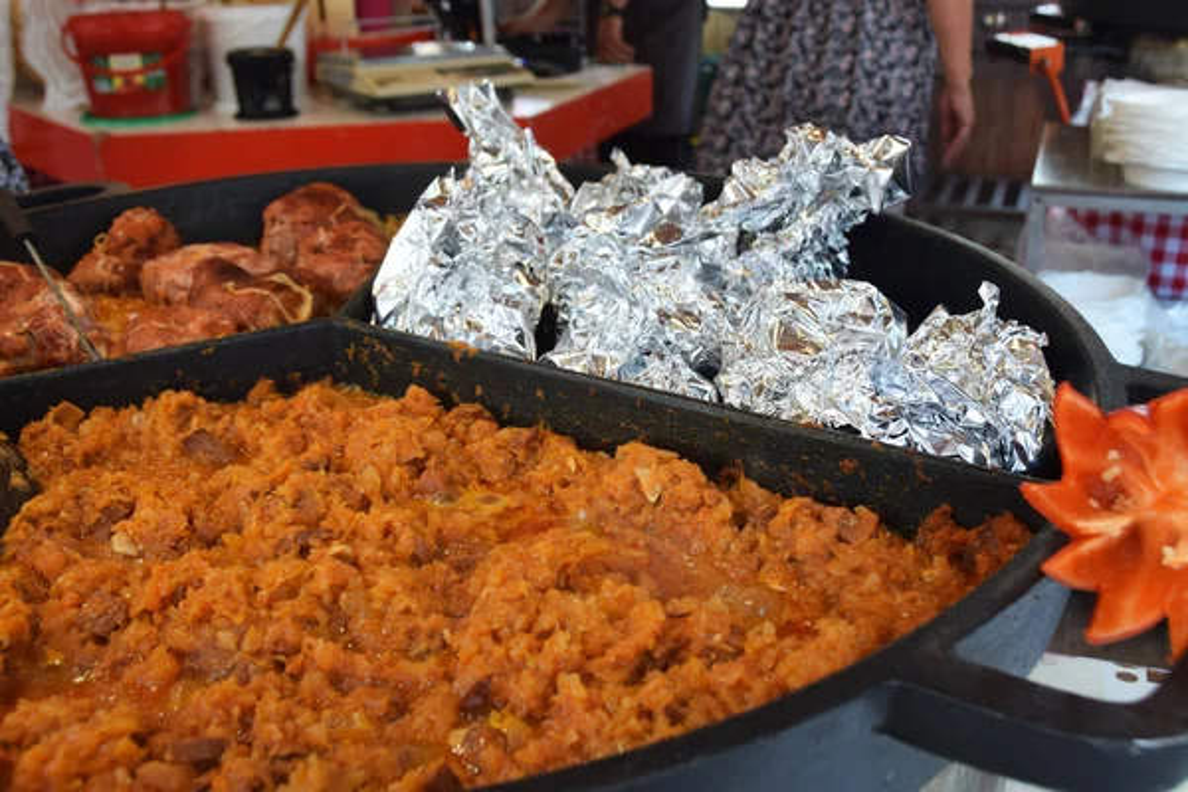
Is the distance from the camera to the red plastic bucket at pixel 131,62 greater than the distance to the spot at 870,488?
yes

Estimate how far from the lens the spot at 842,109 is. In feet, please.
It's roughly 9.7 feet from the lens.

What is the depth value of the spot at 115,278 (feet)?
Estimated at 7.2 feet.

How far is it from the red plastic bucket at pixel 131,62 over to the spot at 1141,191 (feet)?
Roughly 5.5 feet in a straight line.

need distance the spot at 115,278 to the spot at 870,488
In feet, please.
Around 3.4 feet.

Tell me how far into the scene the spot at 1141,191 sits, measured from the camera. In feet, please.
The depth is 8.2 feet.

